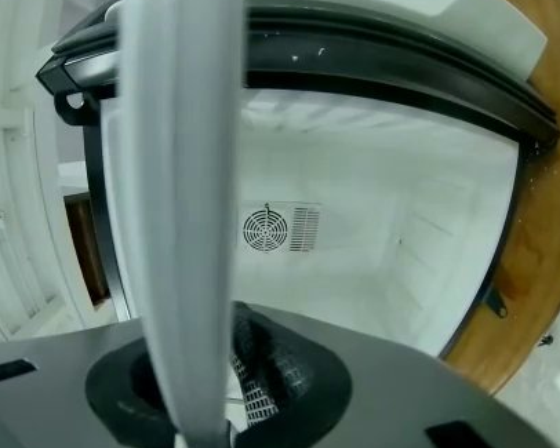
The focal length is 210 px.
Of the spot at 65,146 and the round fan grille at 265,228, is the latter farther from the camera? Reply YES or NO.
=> NO
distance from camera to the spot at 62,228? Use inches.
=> approx. 40.3 inches
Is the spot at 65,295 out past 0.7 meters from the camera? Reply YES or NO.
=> YES
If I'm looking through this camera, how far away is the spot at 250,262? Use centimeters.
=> approx. 39.1 centimeters
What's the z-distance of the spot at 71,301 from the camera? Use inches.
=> approx. 44.9 inches
